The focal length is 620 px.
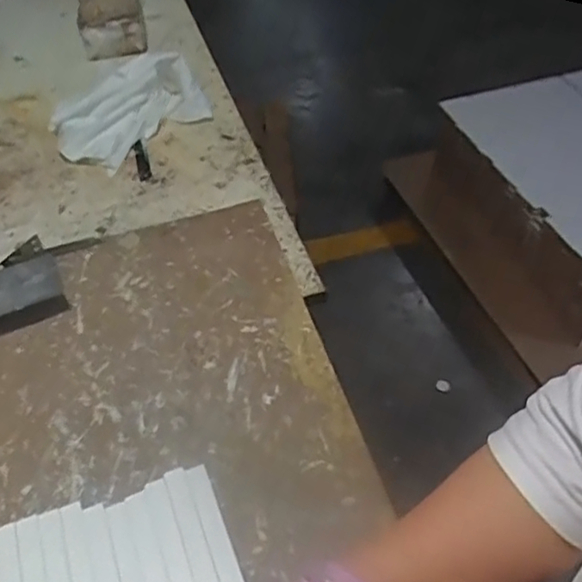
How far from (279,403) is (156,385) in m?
0.119

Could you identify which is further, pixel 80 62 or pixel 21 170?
pixel 80 62

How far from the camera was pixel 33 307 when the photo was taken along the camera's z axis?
641 millimetres

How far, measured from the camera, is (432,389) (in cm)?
153.6

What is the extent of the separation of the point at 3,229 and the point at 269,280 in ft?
1.215

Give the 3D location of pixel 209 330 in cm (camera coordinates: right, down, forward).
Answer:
(-8.1, 3.9, 61.8)

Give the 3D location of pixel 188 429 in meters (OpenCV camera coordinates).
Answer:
(-0.089, 0.121, 0.542)

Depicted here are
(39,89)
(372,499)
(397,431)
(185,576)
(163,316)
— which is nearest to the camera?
(185,576)

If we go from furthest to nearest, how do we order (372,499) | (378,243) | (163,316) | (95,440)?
(378,243), (163,316), (95,440), (372,499)

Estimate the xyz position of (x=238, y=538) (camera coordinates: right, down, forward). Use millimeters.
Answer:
(-40, 189, 473)

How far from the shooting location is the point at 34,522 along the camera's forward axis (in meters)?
0.449

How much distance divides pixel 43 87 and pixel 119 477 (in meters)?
0.777

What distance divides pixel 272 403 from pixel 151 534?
16.0cm

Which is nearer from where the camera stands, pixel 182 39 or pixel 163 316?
pixel 163 316

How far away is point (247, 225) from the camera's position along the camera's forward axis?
0.721 m

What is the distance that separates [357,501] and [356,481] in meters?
0.016

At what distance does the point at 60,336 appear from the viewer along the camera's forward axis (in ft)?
2.069

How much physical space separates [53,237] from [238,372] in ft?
1.108

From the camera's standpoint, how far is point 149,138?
2.979 ft

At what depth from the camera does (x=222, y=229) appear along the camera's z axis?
2.367ft

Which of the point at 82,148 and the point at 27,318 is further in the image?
the point at 82,148

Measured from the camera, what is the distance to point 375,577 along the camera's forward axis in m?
0.349

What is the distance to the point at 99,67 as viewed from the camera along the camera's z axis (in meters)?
1.081
